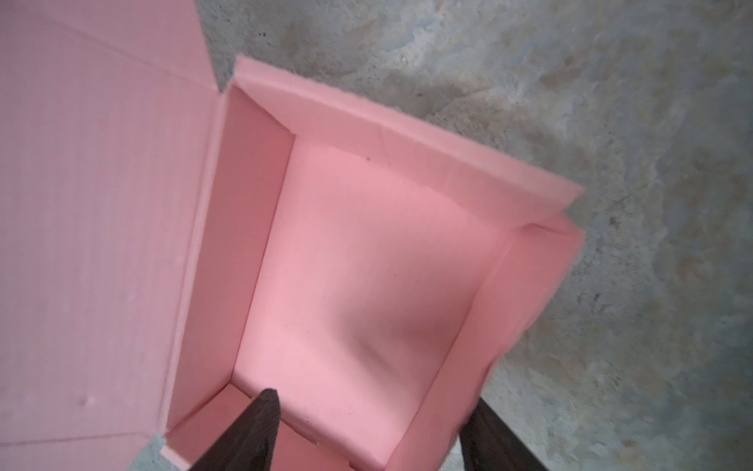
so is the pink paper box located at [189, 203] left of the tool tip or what yes
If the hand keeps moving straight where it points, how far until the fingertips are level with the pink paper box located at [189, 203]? 3.1cm
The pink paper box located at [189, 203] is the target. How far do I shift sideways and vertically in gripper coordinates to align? left by 6.0cm and up by 6.0cm
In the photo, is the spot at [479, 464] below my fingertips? yes
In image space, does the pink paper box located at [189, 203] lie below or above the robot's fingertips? above
